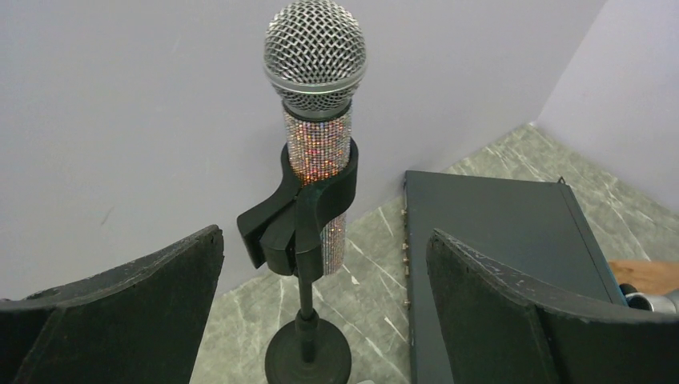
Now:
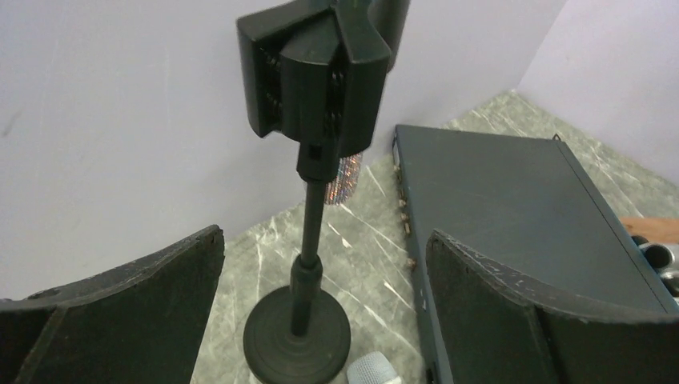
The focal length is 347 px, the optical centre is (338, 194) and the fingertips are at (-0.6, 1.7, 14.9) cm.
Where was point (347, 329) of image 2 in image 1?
[348, 357]
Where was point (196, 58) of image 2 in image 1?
[228, 155]
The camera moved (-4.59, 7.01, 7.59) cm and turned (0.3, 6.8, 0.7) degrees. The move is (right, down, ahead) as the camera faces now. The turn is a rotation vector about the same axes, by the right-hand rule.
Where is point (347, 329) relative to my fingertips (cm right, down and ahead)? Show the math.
Same point in image 1: (348, 357)
Lens distortion: small
Corrected for the turn = (348, 357) rotated by (-0.3, -6.8, -0.7) degrees = (309, 360)
Parallax in x = 309 - 347 = -38 px
Pixels from centre = 309 - 338 = -29 px
Depth = (focal length * move right - pixels from centre * move ahead) / parallax = (347 * (-4.59) - (-29) * 7.59) / (-38) = (-1592.73 - (-220.11)) / (-38) = -1372.62 / (-38) = 36.1 cm
Right of the camera = (x - centre x) * depth / focal length = (347 - 338) * 36.1 / 347 = 0.9 cm
Down from the camera = (y - centre y) * depth / focal length = (329 - 194) * 36.1 / 347 = 14.0 cm
Offset = (right, down, depth) - fingertips = (0.9, 14.0, 36.1) - (-0.6, 1.7, 14.9) = (1.5, 12.3, 21.2) cm
If I closed now, would that point be between the fingertips? no
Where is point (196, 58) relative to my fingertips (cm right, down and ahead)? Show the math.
Same point in image 1: (228, 155)
Lens distortion: small
Corrected for the turn = (228, 155) rotated by (-0.3, -6.8, -0.7) degrees = (180, 157)
Parallax in y = 157 - 58 = 99 px
Pixels from centre = 157 - 194 = -37 px
Depth = (focal length * move down - pixels from centre * move ahead) / parallax = (347 * 7.01 - (-37) * 7.59) / 99 = (2432.47 - (-280.83)) / 99 = 2713.3 / 99 = 27.4 cm
Right of the camera ≈ -11.3 cm
Down from the camera ≈ -10.9 cm
Offset = (right, down, depth) - fingertips = (-11.3, -10.9, 27.4) - (-0.6, 1.7, 14.9) = (-10.7, -12.6, 12.5) cm
If I closed now, would that point be between the fingertips? no
